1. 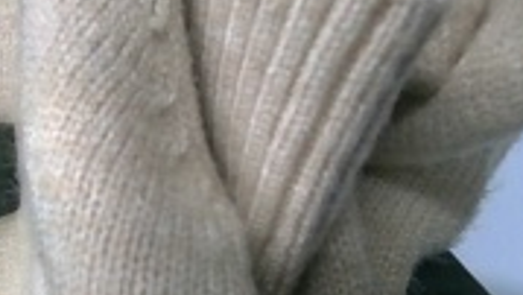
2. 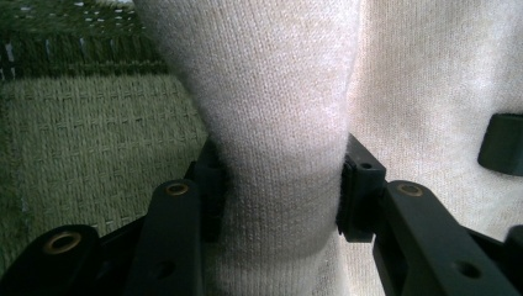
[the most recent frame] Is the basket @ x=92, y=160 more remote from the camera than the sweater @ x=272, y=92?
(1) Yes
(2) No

1

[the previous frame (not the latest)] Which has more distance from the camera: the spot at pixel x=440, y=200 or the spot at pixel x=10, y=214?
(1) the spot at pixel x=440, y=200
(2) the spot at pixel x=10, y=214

2

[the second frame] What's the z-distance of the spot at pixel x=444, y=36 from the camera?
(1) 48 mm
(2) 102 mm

2

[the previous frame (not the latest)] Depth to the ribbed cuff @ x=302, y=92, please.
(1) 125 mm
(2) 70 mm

2

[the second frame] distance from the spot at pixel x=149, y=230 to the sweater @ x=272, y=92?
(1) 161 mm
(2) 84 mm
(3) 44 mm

3

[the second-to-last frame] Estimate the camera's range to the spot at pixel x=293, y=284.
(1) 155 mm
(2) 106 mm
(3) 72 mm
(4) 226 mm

3

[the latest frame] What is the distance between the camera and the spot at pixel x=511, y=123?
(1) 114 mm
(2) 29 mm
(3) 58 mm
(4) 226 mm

1

